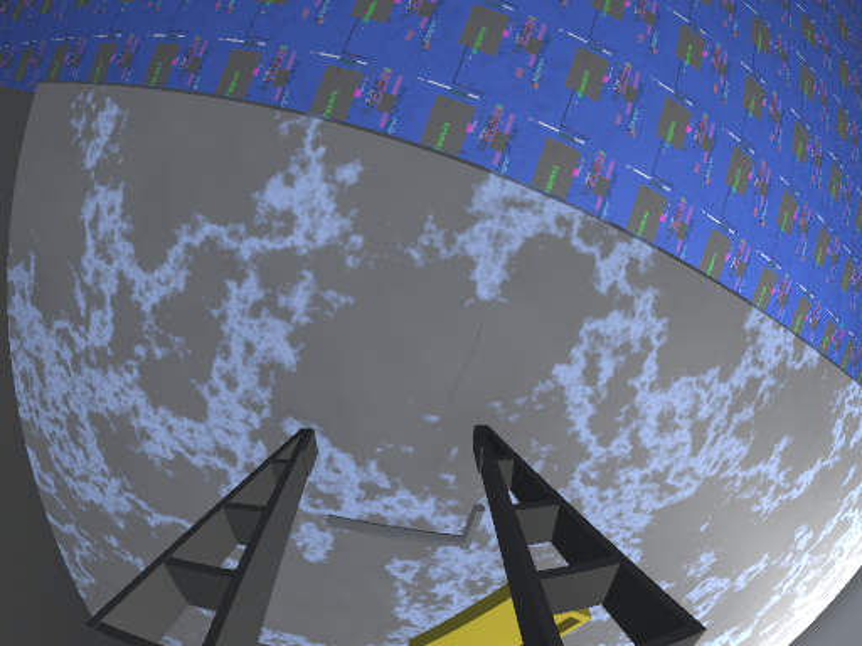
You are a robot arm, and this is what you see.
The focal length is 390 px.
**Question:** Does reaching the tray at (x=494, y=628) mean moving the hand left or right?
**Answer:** Right

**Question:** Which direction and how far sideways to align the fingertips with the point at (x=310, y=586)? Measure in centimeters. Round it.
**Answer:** Left by 6 centimetres

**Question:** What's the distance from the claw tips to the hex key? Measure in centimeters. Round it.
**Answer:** ~6 centimetres

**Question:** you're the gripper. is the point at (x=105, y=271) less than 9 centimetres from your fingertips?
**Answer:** Nope

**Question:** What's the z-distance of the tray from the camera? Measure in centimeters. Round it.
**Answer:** ~21 centimetres

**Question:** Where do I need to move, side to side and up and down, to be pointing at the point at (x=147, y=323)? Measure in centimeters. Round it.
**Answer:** Left by 12 centimetres and up by 5 centimetres

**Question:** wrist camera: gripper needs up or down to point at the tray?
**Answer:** Down

